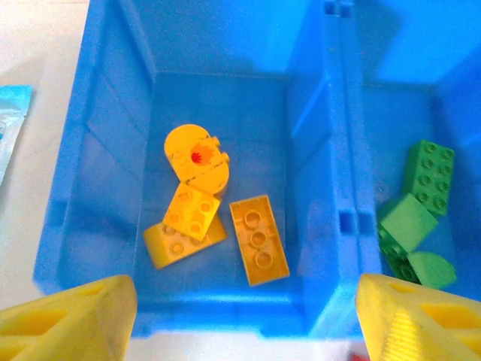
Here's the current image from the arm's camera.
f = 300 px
**What's the lateral misalignment of the translucent blue plastic three-bin tray at 323,150 relative to the jaws? Roughly is fine.**
5 cm right

**Project the fingertip-to-translucent blue plastic three-bin tray at 323,150 vector onto the approach axis: how long is it? Roughly is fine.**
approximately 9 cm

**wrist camera: gripper needs up or down to point at the translucent blue plastic three-bin tray at 323,150?**
up

